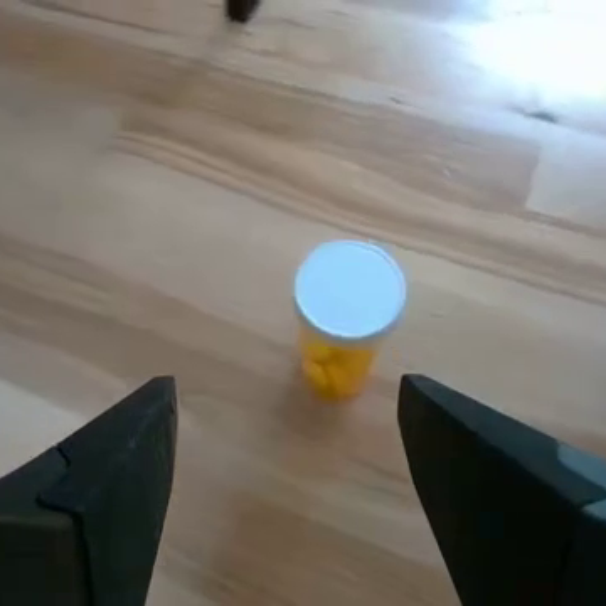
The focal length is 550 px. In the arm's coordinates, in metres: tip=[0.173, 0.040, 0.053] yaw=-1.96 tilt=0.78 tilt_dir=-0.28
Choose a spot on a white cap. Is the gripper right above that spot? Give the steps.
White cap: pixel (347, 283)
Going straight down, the gripper lands at: (302, 450)
Error right in the picture ~ 0.013 m
Error up in the picture ~ 0.030 m
Picture right, in the arm's axes = (cos(yaw), sin(yaw)) = (cos(-1.96), sin(-1.96)) = (-0.379, -0.925)
Picture up, in the arm's axes = (-sin(yaw), cos(yaw)) = (0.925, -0.379)
Move = error right * picture right + error up * picture up = 0.013 * (-0.379, -0.925) + 0.030 * (0.925, -0.379) = (0.023, -0.023) m
Goal = tip + move = (0.173, 0.040) + (0.023, -0.023) = (0.196, 0.017) m
Distance to move = sqrt(0.023**2 + (-0.023)**2) = 0.033 m
Lined up (within 0.02 m)? 0.033 >= 0.02, so no
